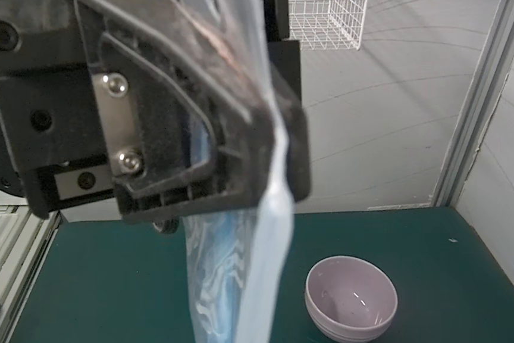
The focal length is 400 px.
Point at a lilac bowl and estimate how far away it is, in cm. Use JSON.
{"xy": [348, 296], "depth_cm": 57.8}
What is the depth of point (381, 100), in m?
0.671
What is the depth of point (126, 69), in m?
0.101
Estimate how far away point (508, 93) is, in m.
0.638
